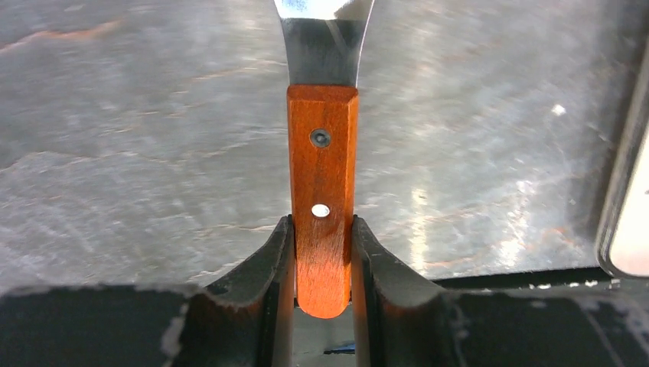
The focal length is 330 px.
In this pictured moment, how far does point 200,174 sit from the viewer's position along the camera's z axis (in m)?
0.176

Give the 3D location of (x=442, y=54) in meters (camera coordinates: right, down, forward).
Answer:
(0.047, -0.055, 0.138)

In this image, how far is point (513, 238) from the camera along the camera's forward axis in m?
0.206

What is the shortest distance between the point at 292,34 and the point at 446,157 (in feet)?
0.331

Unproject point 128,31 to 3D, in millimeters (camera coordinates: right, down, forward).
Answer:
(-82, -62, 133)

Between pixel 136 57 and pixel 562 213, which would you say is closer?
pixel 136 57

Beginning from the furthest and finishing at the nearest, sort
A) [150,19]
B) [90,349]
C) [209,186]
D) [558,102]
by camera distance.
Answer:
[209,186], [558,102], [150,19], [90,349]

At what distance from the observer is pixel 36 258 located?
0.705ft

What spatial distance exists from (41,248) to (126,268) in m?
0.051

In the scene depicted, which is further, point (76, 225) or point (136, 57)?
point (76, 225)

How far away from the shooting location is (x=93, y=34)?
0.439 feet

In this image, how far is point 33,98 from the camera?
0.149m

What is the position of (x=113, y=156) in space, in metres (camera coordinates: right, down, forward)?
(-0.111, -0.015, 0.168)

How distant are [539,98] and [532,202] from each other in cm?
6.6

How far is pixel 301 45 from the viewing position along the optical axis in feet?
0.350

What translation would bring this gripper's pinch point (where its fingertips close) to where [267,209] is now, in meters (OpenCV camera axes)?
(-0.034, -0.004, 0.042)

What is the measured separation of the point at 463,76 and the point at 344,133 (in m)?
0.072

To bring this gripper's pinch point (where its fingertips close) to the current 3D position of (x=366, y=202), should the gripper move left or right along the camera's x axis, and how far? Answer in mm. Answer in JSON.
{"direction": "right", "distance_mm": 23}

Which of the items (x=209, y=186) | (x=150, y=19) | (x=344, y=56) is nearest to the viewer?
(x=344, y=56)

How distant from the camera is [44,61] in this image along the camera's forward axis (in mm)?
140

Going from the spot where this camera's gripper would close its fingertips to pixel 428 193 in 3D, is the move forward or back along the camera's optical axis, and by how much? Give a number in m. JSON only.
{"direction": "forward", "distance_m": 0.034}

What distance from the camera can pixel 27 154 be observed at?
0.167m

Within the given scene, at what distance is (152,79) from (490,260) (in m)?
0.221

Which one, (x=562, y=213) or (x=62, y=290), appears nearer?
(x=62, y=290)

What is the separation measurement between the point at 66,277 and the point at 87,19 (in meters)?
0.183

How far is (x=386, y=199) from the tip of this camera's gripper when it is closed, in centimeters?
5.0

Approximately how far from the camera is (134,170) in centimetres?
17.4
